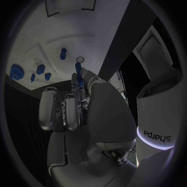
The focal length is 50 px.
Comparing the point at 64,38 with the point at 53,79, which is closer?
the point at 64,38

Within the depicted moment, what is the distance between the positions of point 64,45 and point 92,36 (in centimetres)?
6.4

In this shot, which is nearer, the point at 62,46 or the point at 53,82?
the point at 62,46

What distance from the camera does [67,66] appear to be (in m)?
0.150

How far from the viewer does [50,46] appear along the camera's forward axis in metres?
0.075

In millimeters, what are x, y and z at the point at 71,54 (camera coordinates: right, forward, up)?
(-54, 114, 79)

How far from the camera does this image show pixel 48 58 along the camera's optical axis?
9.8 cm

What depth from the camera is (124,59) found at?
0.594 ft

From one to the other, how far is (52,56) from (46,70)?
5.5cm

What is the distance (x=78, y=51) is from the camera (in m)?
0.114

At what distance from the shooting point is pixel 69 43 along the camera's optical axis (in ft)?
0.287

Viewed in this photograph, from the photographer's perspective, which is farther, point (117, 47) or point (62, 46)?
point (117, 47)

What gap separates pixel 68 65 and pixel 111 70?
7.81 inches

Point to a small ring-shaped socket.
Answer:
[80, 59]

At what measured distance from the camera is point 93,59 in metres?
0.156

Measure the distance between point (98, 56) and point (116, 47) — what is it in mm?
63

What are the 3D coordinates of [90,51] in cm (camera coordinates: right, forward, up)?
(-0.3, 12.4, 8.9)

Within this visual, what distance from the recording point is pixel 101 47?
0.401 feet
